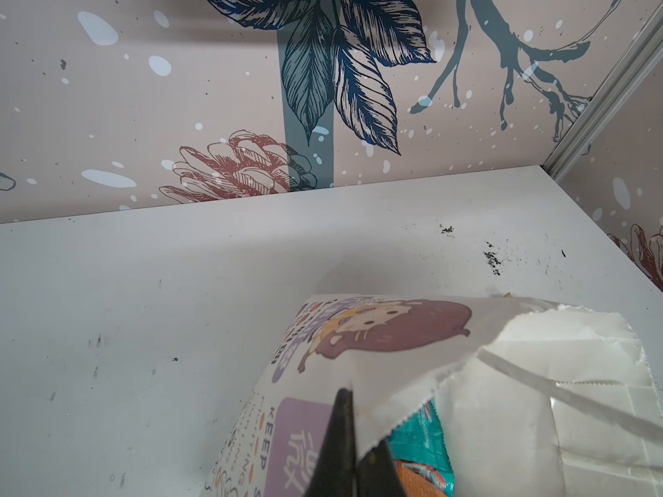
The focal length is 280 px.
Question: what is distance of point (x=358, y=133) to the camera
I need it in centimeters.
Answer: 50.9 centimeters.

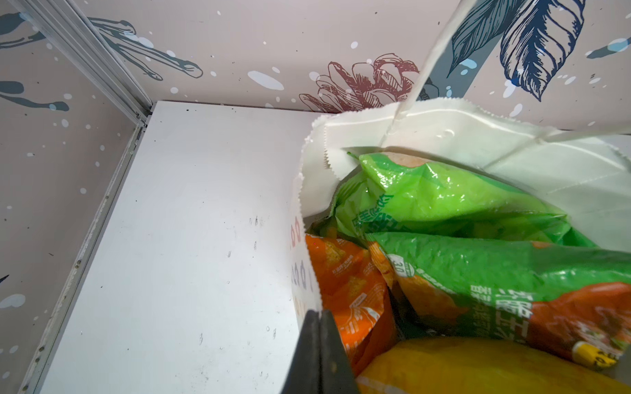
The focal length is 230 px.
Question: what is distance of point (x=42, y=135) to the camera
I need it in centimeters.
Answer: 33.4 centimeters.

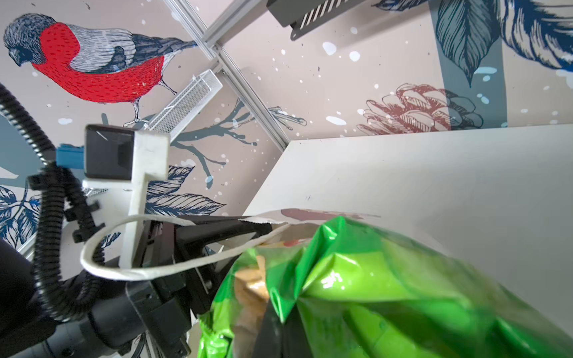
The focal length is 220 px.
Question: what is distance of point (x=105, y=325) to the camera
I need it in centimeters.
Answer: 14.3 centimeters.

